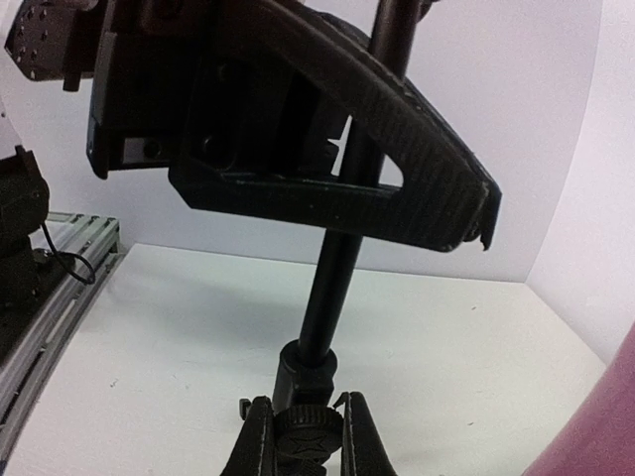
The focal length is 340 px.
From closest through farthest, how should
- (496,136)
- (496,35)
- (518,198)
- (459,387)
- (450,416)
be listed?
(450,416)
(459,387)
(496,35)
(496,136)
(518,198)

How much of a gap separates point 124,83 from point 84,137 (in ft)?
1.37

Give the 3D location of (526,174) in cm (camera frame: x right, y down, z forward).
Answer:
(36.8, -11.0, 49.7)

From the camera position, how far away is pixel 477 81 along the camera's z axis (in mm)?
423

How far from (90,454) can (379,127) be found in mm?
272

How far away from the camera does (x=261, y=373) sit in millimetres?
296

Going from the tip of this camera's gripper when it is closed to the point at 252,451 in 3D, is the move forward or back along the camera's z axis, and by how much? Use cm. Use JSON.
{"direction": "back", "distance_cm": 2.8}

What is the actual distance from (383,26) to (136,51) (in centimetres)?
6.4

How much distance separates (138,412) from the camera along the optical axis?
225 millimetres

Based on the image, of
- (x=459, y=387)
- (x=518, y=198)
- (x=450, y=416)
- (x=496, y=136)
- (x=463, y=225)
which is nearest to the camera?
(x=463, y=225)

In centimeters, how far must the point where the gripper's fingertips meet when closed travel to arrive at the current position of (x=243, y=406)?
18.4

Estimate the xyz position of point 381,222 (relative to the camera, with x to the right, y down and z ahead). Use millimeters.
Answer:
(15, -3, 69)

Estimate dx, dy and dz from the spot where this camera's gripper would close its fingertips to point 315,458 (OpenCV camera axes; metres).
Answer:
(0.002, 0.025, 0.009)

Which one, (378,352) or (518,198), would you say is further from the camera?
(518,198)

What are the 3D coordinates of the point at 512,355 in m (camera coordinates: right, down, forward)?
(0.260, 0.151, 0.369)

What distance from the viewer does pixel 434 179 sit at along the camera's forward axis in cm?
6.1

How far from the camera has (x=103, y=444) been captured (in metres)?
0.19

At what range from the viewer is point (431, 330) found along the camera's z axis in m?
0.40

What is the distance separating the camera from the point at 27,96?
1.136 feet

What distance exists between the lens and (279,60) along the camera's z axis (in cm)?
8.1

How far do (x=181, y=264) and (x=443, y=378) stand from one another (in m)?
0.35

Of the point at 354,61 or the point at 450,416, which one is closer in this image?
the point at 354,61

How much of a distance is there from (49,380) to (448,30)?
2.010ft

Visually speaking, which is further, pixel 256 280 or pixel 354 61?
pixel 256 280

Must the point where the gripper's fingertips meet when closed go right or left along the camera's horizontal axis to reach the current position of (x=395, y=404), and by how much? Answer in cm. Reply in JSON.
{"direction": "right", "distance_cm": 7.9}

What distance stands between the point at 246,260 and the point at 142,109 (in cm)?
40.2

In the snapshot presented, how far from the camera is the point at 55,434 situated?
0.18m
